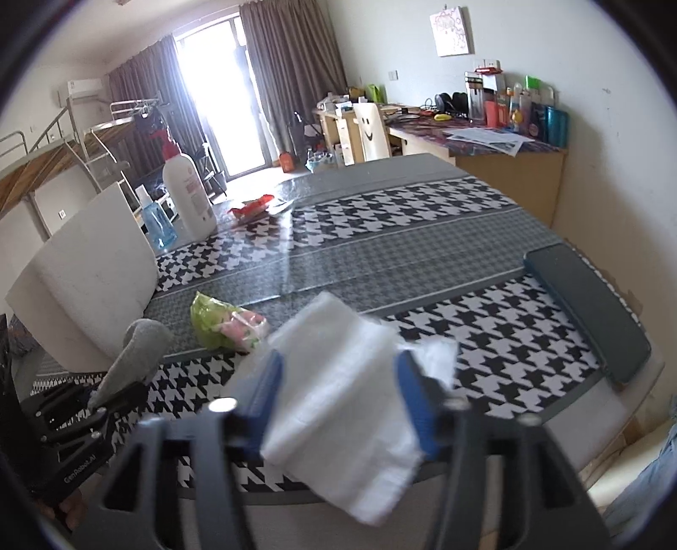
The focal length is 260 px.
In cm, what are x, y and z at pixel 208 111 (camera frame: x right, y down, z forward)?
(-181.8, -246.7, 264.8)

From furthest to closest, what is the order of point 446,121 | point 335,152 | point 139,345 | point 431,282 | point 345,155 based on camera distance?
1. point 335,152
2. point 345,155
3. point 446,121
4. point 431,282
5. point 139,345

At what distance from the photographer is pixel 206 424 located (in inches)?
2.48

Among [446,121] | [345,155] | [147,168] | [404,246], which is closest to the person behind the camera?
[404,246]

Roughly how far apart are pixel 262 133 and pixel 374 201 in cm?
359.0

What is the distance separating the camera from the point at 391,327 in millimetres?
188

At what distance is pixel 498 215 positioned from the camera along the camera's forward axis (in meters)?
0.27

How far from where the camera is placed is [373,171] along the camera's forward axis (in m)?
0.44

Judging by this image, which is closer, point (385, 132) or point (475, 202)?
point (475, 202)

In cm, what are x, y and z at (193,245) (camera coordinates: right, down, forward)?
(-23.4, -7.0, 36.6)

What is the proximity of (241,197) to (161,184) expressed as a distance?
286.5 cm

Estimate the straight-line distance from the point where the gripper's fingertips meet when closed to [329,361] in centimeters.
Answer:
4.2

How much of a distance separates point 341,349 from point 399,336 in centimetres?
4.3

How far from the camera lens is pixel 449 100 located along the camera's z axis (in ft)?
2.83

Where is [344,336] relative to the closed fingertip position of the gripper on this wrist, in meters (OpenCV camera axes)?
(0.003, -0.003, 0.052)

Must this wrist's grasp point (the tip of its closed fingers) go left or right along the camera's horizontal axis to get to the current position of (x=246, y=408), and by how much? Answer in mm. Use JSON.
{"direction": "left", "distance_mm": 31}

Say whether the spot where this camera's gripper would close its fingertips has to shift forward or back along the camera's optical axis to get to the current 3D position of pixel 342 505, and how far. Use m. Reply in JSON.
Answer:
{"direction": "back", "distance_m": 0.026}

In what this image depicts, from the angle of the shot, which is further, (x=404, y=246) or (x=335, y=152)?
(x=335, y=152)

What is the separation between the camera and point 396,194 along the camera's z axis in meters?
0.35

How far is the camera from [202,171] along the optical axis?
257.7cm

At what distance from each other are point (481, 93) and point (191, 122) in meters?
3.45

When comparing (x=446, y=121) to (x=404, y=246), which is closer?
(x=404, y=246)

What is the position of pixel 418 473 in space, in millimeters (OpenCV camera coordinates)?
(43, 101, 111)

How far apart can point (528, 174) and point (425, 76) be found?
116.5 centimetres

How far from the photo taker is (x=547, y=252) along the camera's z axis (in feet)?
0.63

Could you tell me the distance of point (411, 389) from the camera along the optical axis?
87 mm

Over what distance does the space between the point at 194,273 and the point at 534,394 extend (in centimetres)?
37.8
